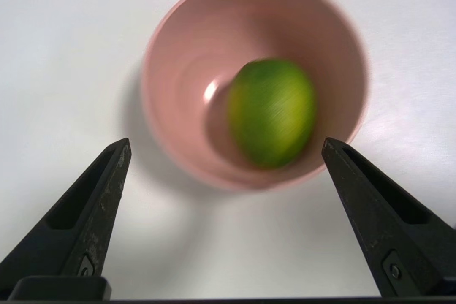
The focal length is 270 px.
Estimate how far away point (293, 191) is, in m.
0.238
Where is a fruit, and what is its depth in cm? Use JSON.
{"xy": [272, 107], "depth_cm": 18.7}
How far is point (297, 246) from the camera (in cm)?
23.3
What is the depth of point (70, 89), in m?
0.272
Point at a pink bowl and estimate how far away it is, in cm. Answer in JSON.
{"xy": [214, 34], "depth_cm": 23.1}
